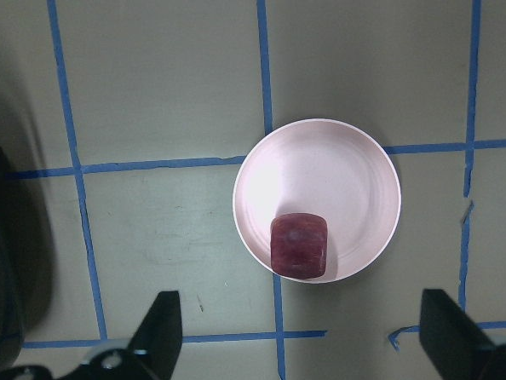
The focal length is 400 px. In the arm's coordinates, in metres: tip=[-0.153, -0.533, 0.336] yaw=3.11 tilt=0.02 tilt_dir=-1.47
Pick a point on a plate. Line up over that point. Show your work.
Plate: pixel (321, 168)
Spot straight below the gripper: (287, 184)
Offset right in the picture ~ 0.041 m
Offset up in the picture ~ 0.019 m
Picture right, in the arm's axes = (cos(yaw), sin(yaw)) = (cos(3.11), sin(3.11)) = (-1.000, 0.032)
Picture up, in the arm's axes = (-sin(yaw), cos(yaw)) = (-0.032, -1.000)
Move = offset right * picture right + offset up * picture up = 0.041 * (-1.000, 0.032) + 0.019 * (-0.032, -1.000) = (-0.042, -0.018) m
Target = tip + move = (-0.153, -0.533) + (-0.042, -0.018) = (-0.195, -0.551) m
Length of the move = sqrt((-0.042)**2 + (-0.018)**2) = 0.046 m
Lined up to begin with (within 0.02 m)? 0.046 >= 0.02, so no
